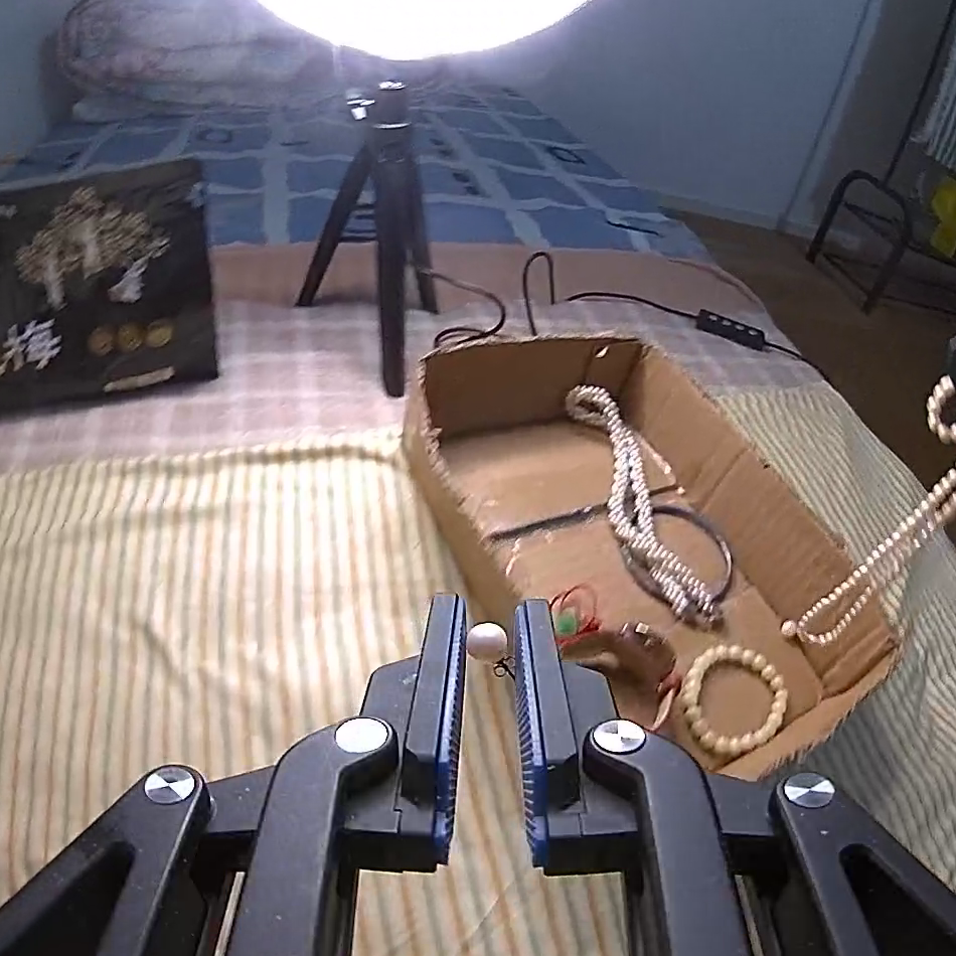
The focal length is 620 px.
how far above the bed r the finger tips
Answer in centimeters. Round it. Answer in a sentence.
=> I'd estimate 14 centimeters.
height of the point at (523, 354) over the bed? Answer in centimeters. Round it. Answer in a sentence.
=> Its height is 5 centimeters.
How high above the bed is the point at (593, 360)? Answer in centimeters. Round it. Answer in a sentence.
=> Its height is 5 centimeters.
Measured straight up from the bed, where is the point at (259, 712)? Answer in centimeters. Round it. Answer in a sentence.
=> It's 0 centimeters up.
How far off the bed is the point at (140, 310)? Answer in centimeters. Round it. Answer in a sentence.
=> Its height is 6 centimeters.
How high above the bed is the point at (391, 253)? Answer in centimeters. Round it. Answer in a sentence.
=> It's 8 centimeters up.
